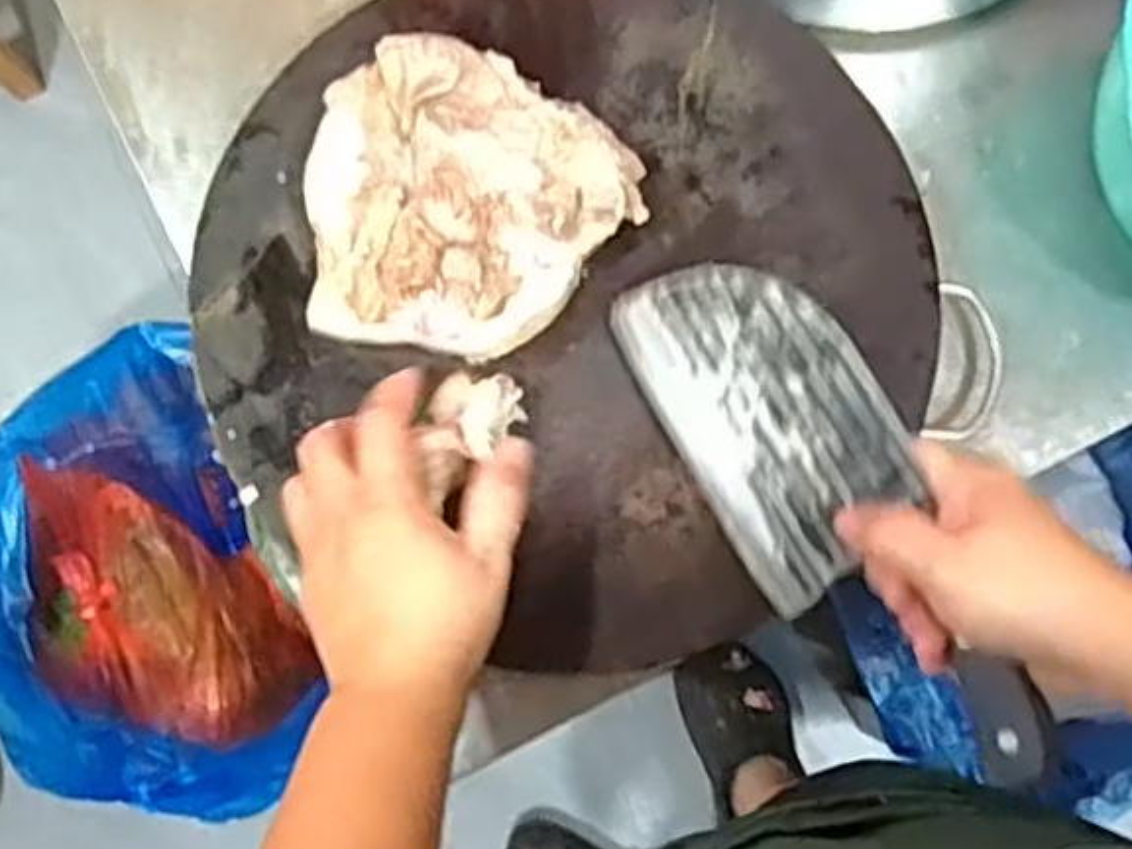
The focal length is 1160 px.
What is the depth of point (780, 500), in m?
0.476
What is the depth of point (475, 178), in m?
0.503
